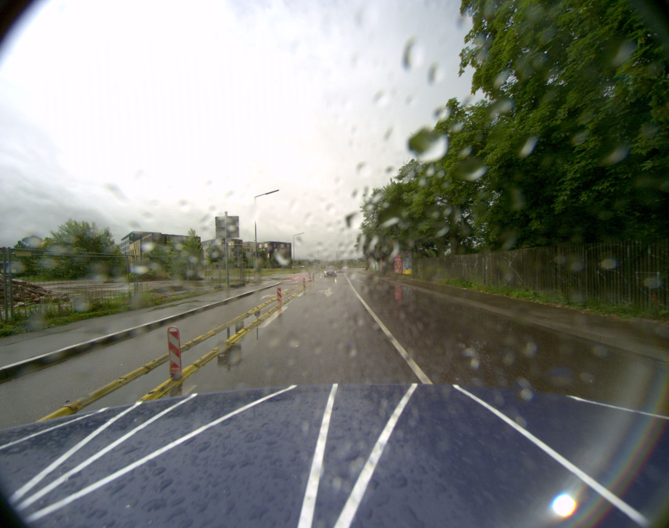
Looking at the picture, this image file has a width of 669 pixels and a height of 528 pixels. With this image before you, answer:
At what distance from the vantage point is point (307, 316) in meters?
7.87

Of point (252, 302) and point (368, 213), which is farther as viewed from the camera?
point (368, 213)

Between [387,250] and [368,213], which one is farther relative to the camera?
[368,213]

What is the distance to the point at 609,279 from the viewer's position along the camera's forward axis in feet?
21.9

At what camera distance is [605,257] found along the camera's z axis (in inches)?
264

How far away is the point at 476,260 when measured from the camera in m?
13.1

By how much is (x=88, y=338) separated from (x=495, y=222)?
12.2 metres

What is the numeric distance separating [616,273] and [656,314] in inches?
57.9

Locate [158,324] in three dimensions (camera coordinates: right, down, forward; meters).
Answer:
(-5.27, 1.74, 6.98)

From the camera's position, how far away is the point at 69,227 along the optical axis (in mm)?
33330

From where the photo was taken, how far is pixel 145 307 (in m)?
9.10

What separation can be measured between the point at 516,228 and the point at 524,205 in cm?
95

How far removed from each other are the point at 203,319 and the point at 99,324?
2.70 m

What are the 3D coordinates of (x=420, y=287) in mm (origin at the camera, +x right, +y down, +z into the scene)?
(5503, 1365, 15307)

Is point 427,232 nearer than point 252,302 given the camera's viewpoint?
No

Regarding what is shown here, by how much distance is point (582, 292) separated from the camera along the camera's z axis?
7.28 metres

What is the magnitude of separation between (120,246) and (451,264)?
48.6 meters

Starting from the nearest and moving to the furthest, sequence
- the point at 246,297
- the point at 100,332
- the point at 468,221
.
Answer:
the point at 100,332 → the point at 246,297 → the point at 468,221

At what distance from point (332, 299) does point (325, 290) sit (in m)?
4.42

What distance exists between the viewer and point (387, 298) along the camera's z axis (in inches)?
447

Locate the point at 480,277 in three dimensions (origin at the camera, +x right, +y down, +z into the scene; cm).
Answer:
(779, 59, 1264)

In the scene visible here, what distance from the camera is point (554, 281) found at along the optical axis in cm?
836

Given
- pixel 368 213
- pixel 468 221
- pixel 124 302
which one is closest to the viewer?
pixel 124 302
